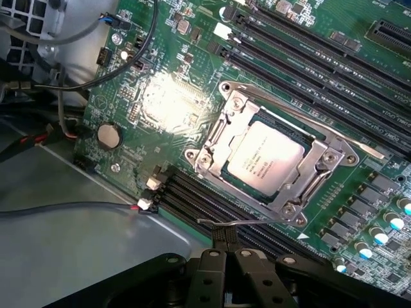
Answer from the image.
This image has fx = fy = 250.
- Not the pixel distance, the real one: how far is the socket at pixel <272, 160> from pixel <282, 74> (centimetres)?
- My estimate is 5.5 centimetres.
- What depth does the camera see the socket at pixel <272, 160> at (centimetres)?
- The socket at pixel <272, 160> sits about 16.7 centimetres away.
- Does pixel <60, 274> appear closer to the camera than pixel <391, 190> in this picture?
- Yes
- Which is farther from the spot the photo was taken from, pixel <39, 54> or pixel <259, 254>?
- It would be pixel <39, 54>.
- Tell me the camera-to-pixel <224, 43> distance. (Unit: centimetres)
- Approximately 16.1 centimetres.
